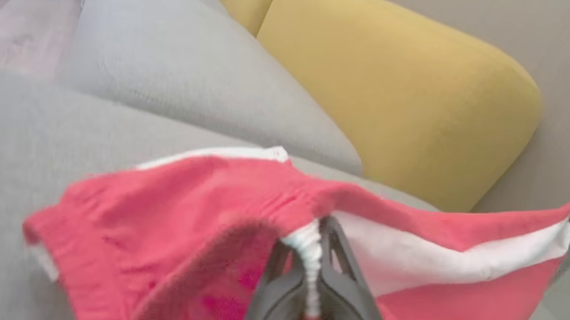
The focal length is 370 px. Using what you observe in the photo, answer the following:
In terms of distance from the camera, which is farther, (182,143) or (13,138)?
(182,143)

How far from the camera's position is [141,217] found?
184 millimetres

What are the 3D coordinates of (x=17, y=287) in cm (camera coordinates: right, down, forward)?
(-11.9, 5.7, 16.3)

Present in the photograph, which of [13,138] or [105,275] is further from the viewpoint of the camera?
[13,138]

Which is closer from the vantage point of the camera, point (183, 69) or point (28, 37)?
point (183, 69)

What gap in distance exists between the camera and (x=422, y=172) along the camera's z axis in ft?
2.56

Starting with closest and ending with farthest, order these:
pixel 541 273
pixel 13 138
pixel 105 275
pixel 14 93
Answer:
1. pixel 105 275
2. pixel 541 273
3. pixel 13 138
4. pixel 14 93

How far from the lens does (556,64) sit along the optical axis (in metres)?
0.86

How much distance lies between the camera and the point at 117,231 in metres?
0.17

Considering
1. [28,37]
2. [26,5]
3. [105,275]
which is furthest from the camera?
[26,5]

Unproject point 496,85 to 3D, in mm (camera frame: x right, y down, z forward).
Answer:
(419, -148, 713)

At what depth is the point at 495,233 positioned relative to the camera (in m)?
0.20

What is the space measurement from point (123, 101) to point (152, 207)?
1.346ft

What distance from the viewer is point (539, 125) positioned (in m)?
0.85

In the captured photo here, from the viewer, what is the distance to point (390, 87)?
2.874 feet

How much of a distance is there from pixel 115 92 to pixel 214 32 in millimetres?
511

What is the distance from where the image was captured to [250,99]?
694 mm

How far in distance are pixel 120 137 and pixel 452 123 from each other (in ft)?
2.12

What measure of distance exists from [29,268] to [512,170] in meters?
0.98

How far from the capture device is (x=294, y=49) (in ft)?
4.36

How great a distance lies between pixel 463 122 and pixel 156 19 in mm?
683

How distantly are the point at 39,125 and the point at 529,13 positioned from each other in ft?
3.71

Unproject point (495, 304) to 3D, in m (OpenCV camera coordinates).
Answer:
(0.112, 0.076, 0.179)
